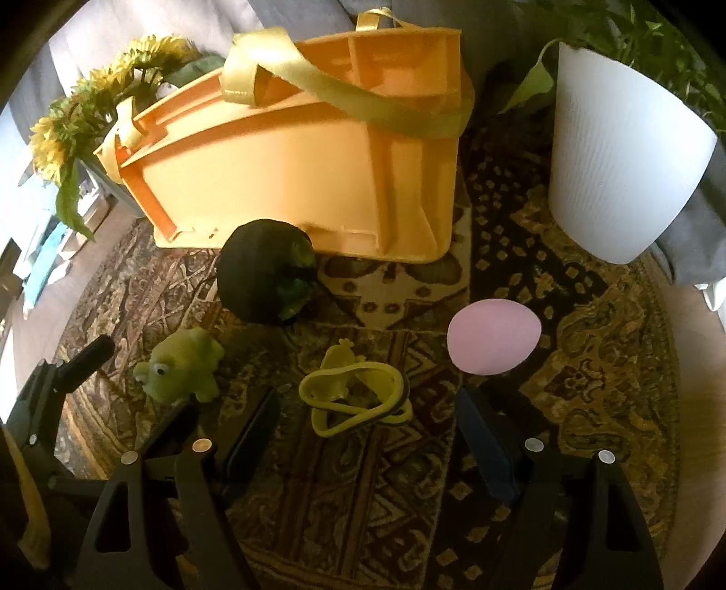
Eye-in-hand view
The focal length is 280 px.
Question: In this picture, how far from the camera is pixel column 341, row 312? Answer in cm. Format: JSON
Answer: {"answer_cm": 17.2}

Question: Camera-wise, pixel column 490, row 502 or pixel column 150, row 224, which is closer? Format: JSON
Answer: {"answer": "pixel column 490, row 502"}

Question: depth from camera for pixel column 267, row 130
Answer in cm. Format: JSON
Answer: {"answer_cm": 12.1}

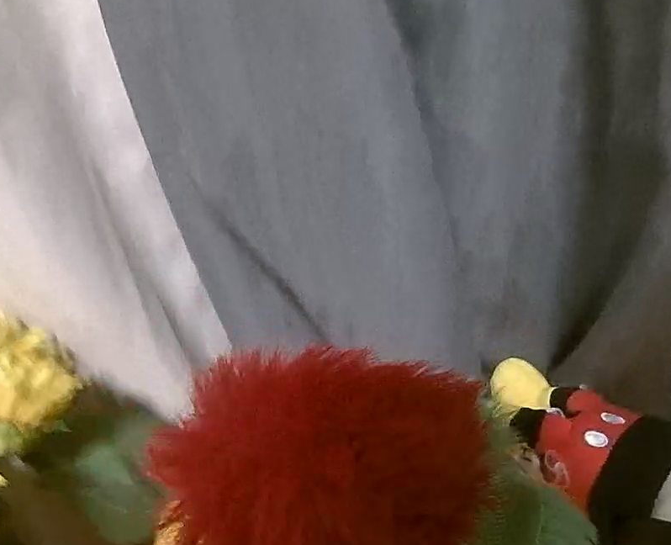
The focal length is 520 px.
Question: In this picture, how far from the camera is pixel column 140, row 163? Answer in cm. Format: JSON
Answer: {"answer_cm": 29.5}

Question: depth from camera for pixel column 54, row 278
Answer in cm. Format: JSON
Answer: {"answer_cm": 23.4}

